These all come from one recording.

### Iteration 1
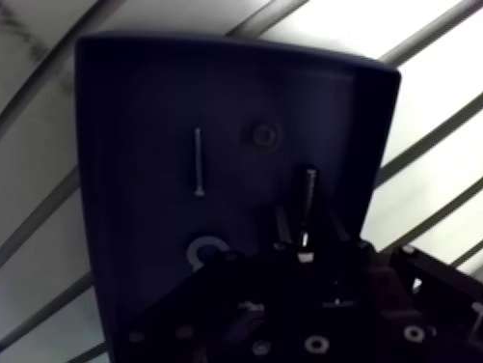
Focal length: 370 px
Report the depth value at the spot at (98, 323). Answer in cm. 22.8 centimetres

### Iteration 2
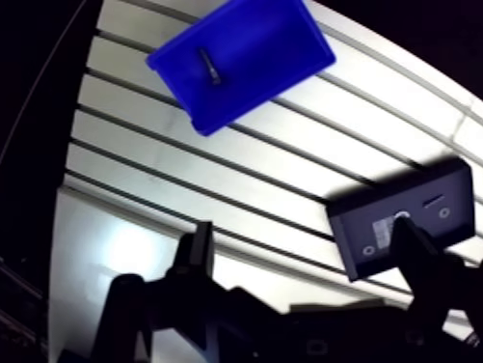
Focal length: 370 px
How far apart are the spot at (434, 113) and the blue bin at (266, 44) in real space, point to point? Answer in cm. 22.8 centimetres
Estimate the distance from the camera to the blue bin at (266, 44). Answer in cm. 39.2 centimetres
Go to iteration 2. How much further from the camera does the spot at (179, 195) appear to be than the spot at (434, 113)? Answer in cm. 7.3 centimetres
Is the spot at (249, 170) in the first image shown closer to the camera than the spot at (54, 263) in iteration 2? yes
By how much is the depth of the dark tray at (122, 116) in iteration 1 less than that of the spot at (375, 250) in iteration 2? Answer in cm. 35.5 centimetres
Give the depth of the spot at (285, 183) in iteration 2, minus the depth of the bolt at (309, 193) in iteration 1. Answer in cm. 30.7 centimetres
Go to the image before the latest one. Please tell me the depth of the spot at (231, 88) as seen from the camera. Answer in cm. 15.6 centimetres
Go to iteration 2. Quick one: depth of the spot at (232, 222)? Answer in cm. 50.8 centimetres
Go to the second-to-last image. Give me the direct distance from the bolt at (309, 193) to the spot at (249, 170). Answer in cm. 3.1 centimetres
